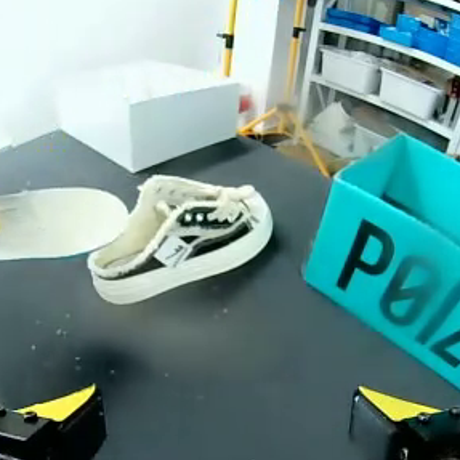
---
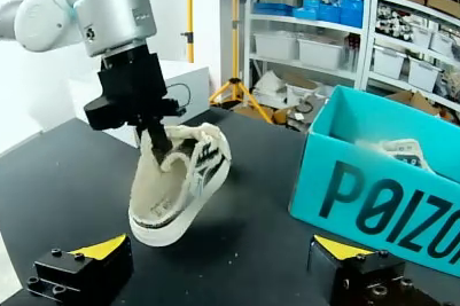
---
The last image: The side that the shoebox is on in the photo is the right.
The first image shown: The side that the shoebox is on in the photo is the right.
